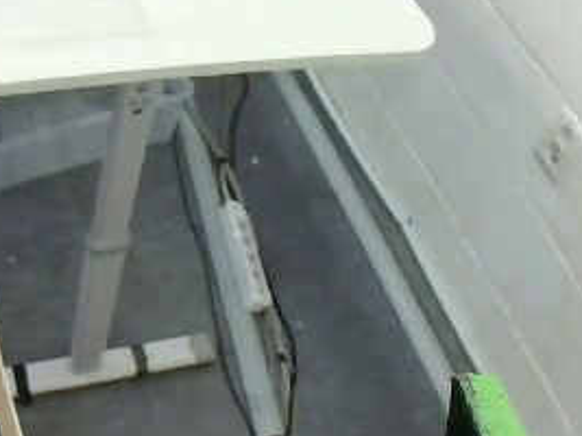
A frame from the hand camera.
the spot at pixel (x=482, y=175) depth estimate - 59.9 in
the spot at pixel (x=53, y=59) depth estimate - 26.4 in
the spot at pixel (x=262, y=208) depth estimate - 71.6 in
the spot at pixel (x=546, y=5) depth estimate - 50.9 in
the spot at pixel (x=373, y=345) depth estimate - 65.8 in
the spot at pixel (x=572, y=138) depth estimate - 51.0 in
